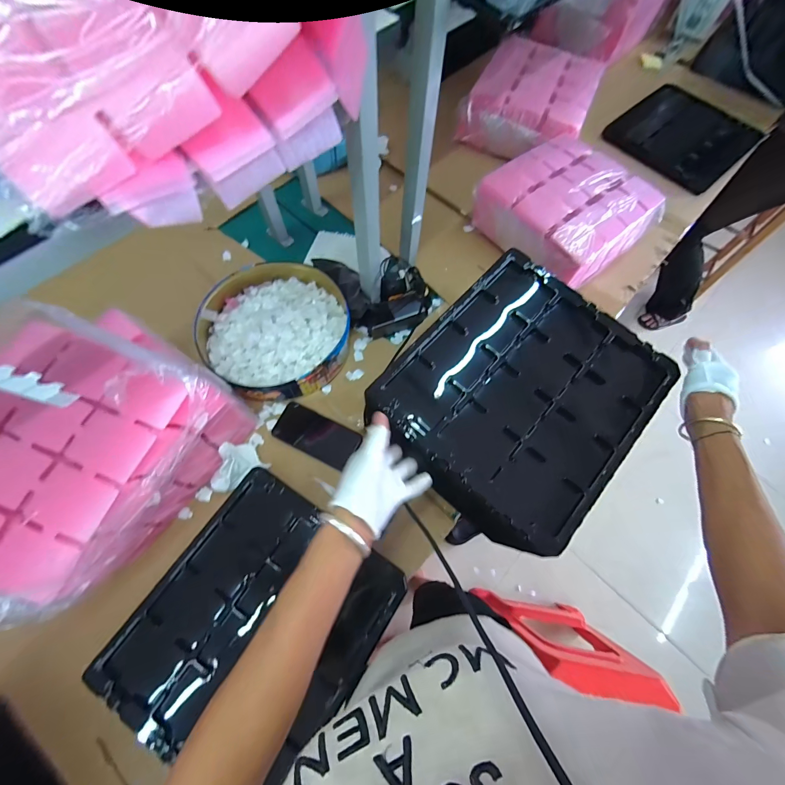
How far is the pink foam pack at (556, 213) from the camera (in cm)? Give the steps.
Edge pixels: (501, 165), (627, 251)
True span ≈ 36.0 cm
Apparent span = sqrt((627 - 501)^2 + (251 - 165)^2) = 153 px
Focal length ≈ 340 px
Distance = focal length * true span / apparent span = 340 * 36.0 / 153 = 80.0 cm
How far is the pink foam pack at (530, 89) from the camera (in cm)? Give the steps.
Edge pixels: (549, 45), (504, 159)
True span ≈ 34.1 cm
Apparent span = sqrt((549 - 504)^2 + (159 - 45)^2) = 123 px
Distance = focal length * true span / apparent span = 340 * 34.1 / 123 = 94.3 cm
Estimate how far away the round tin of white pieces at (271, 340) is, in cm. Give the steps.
Edge pixels: (193, 332), (349, 331)
True span ≈ 33.0 cm
Apparent span = sqrt((349 - 193)^2 + (332 - 331)^2) = 156 px
Distance = focal length * true span / apparent span = 340 * 33.0 / 156 = 71.9 cm
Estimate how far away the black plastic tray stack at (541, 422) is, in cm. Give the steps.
Edge pixels: (624, 326), (475, 535)
True span ≈ 38.9 cm
Apparent span = sqrt((624 - 475)^2 + (535 - 326)^2) = 257 px
Distance = focal length * true span / apparent span = 340 * 38.9 / 257 = 51.5 cm
